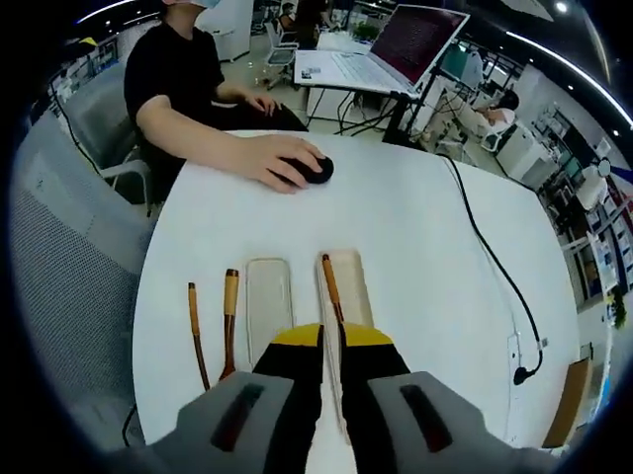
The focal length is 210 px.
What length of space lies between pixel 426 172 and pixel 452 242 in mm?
170

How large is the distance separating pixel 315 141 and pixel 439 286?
341mm

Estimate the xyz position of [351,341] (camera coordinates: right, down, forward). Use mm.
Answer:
(11, 53, 89)

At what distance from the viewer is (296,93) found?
2185 mm

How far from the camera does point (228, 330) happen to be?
0.623 feet

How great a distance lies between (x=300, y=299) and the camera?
22.8cm

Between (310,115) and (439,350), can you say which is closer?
(439,350)

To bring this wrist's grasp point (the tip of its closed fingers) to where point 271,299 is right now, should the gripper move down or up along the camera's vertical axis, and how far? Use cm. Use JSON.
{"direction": "down", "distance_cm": 2.3}

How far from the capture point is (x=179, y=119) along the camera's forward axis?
11.08 inches

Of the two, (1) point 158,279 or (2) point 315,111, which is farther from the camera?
(2) point 315,111

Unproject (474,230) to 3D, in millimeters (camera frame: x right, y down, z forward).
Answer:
(287, 0, 339)

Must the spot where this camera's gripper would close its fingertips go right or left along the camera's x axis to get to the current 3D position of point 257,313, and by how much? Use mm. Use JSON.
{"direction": "left", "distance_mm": 89}

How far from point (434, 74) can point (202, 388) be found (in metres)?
1.92

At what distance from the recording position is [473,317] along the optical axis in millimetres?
244

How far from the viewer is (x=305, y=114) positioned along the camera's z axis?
190.4 centimetres

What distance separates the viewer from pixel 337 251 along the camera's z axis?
0.27 m

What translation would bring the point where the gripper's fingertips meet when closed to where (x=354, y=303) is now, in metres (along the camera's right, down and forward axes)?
(0.019, 0.027, 0.096)

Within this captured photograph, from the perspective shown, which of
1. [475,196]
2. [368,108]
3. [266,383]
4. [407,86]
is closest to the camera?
[266,383]

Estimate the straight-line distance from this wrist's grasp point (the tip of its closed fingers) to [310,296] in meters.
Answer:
0.11

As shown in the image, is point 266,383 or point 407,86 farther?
point 407,86

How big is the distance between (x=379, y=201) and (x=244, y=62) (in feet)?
15.07

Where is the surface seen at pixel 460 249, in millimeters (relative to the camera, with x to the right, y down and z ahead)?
(227, 33, 307)

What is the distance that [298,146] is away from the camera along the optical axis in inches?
11.50

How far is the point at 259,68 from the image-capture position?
105.67 inches

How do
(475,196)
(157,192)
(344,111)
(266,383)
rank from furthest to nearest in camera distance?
(344,111), (157,192), (475,196), (266,383)

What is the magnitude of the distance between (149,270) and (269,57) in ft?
9.12

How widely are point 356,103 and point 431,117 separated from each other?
80.7 centimetres
